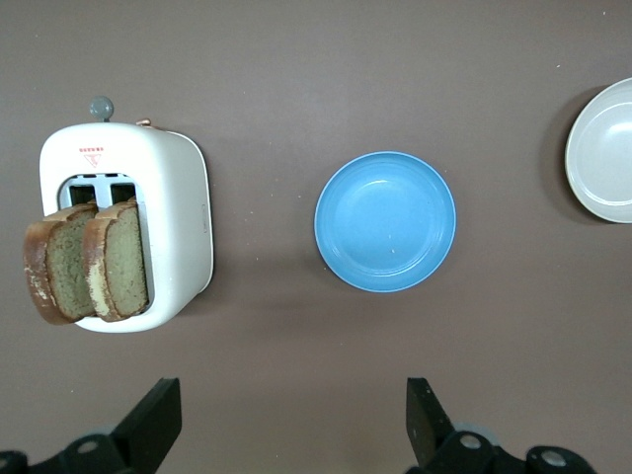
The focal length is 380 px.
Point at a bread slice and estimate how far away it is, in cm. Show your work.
Pixel: (53, 266)
Opposite edges: (57, 324), (60, 210)
Apparent span = √((60 - 57)² + (324 - 210)²) = 114 px
Physical span ≈ 10.5 cm
Distance = focal length · physical span / apparent span = 380 · 10.5 / 114 = 35.0 cm
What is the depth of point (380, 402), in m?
0.609
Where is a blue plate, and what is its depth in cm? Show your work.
Pixel: (385, 221)
Opposite edges: (334, 272), (436, 171)
Apparent span = √((436 - 334)² + (272 - 171)²) = 144 px
Physical span ≈ 19.9 cm
Distance = focal length · physical span / apparent span = 380 · 19.9 / 144 = 52.5 cm
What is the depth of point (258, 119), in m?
0.529
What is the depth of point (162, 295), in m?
0.405
